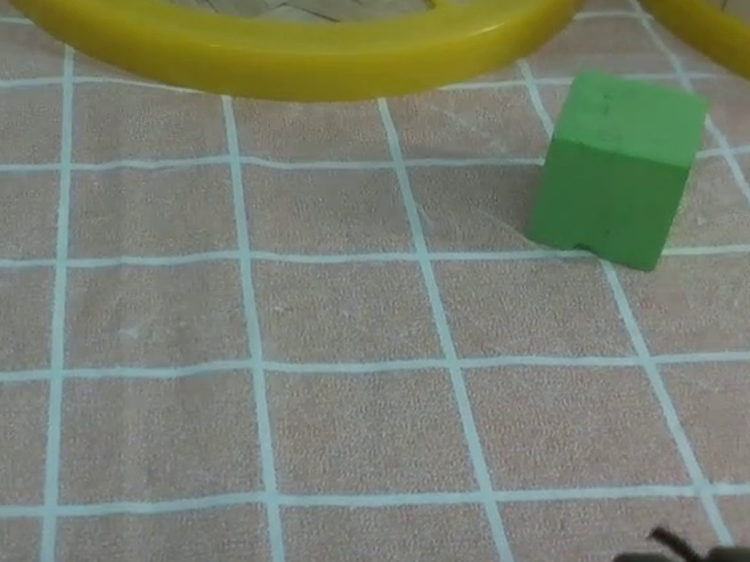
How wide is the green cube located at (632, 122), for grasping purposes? The green cube located at (632, 122) is roughly 3 cm across.
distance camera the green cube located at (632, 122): Judging by eye, the green cube located at (632, 122) is 30 cm from the camera.
